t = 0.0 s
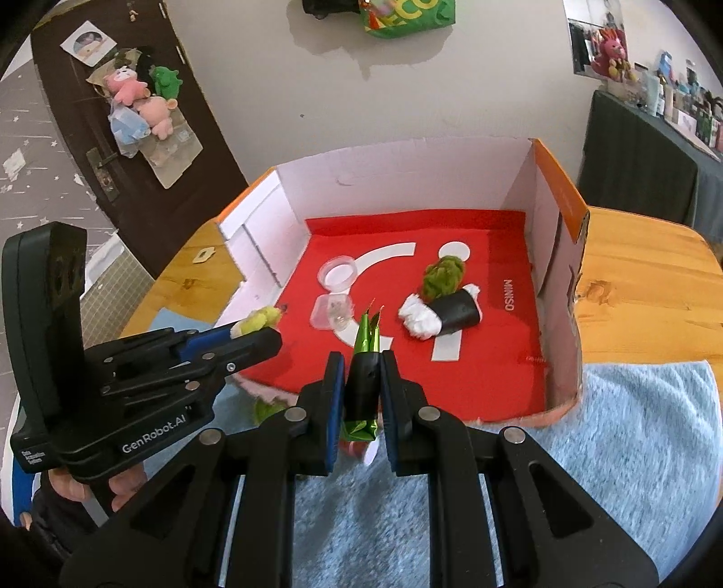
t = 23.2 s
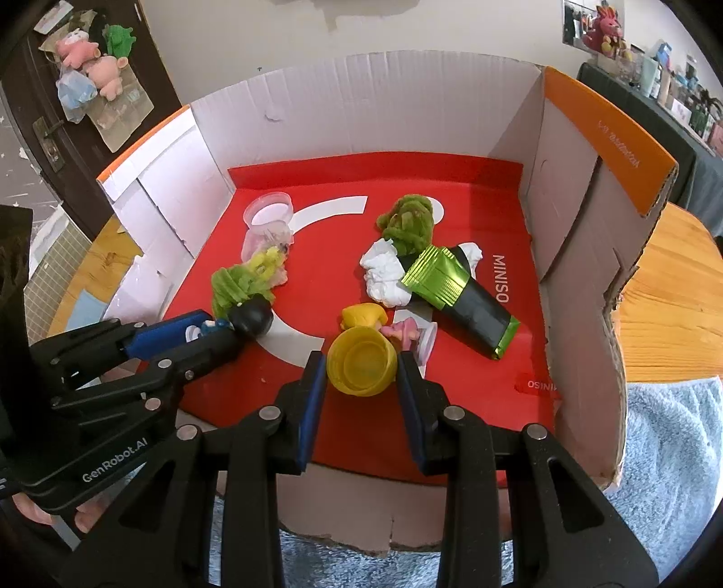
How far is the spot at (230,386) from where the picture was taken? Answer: Looks like 0.138 m.
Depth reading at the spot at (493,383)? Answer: It's 0.115 m away.
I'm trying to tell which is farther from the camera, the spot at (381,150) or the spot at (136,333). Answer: The spot at (381,150), it's more distant.
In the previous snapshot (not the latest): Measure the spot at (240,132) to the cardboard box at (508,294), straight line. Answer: Best guess: 1.569 m.
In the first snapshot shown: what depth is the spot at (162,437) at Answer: Depth: 0.076 m.
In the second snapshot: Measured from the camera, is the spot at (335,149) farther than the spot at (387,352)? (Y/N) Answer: Y
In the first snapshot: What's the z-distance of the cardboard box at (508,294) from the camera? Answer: Depth: 0.216 m.
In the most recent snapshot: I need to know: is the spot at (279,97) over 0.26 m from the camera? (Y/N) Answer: N
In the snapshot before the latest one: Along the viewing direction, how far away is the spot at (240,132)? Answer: 1.265 m.
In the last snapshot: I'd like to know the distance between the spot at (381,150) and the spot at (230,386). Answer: I'd say 0.191 m.
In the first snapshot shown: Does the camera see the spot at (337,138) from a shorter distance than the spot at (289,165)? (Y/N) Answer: N
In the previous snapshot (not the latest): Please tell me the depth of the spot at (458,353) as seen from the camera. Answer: The camera is 0.195 m from the spot at (458,353).
